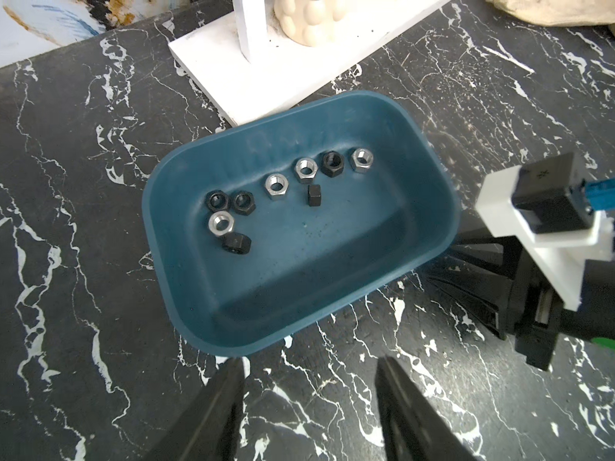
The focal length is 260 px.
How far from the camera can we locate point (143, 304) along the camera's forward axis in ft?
0.79

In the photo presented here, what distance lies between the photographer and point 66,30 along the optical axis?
0.33 metres

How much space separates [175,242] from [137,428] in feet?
0.46

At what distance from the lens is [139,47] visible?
13.02 inches

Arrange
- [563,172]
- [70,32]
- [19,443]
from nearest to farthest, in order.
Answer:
[563,172] < [19,443] < [70,32]

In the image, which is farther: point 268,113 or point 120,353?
point 268,113

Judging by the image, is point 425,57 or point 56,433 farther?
point 425,57

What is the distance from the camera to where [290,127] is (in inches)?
9.85

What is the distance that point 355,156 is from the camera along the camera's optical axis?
0.942 feet

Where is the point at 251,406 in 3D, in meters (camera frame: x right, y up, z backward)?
(-0.047, -0.139, -0.222)

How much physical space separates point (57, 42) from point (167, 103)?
7.19 inches

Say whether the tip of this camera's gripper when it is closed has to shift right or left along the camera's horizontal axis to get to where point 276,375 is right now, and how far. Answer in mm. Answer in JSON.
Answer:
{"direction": "left", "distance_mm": 29}

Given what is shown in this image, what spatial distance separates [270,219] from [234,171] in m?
0.06

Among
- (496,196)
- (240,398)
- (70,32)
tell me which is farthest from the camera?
(70,32)

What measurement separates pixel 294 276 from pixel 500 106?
0.35 metres

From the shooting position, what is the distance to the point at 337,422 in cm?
22.2

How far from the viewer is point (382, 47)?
357 millimetres

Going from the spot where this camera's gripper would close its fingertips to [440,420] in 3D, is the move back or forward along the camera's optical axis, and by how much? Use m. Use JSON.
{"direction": "back", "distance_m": 0.027}

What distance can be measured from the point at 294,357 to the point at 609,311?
0.739ft

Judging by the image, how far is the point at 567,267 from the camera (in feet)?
0.56

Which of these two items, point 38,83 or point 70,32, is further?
point 70,32

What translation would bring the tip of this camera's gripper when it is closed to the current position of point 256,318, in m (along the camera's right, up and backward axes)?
(-0.049, -0.027, -0.144)

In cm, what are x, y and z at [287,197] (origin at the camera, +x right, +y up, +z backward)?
(-2.2, 3.4, -28.0)

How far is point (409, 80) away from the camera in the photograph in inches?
13.47

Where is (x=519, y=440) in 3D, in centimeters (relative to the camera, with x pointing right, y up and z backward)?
(18.6, -17.2, -22.7)

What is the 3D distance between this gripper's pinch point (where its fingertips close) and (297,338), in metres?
0.15

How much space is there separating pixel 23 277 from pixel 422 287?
0.38 metres
